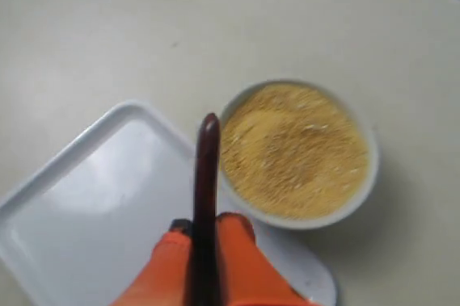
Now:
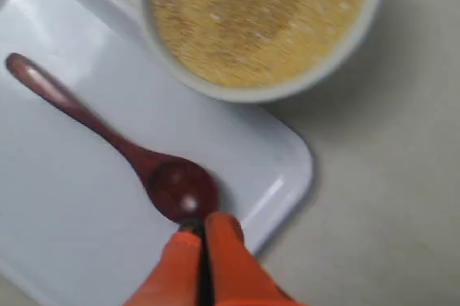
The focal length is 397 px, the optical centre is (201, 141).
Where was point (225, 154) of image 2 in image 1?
hidden
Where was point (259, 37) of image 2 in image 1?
[294, 183]
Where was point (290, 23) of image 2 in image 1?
[315, 177]
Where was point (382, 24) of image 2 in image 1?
[383, 188]
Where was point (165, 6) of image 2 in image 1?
[228, 152]
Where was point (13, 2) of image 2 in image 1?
[115, 137]
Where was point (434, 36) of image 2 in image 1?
[424, 203]
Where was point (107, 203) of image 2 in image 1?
hidden
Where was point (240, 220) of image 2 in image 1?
out of view
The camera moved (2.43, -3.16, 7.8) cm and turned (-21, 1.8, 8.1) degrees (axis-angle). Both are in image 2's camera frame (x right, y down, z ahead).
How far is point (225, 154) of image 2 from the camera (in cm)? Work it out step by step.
In image 1: hidden, so can't triangulate
Estimated depth ≈ 26.3 cm
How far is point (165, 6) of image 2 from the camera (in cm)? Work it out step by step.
In image 1: (228, 152)
Lens distortion: small
Without the rotation = (228, 152) rotated by (21, -1.8, -8.1) degrees = (207, -2)
Shift in x = 207 - 165 = 42 px
Pixels from centre = 207 - 201 = 6 px
Depth = (focal length × move right - pixels from centre × move ahead) / shift = (397 × 2.43 - 6 × 7.8) / 42 = (964.71 - 46.8) / 42 = 917.91 / 42 = 21.9 cm
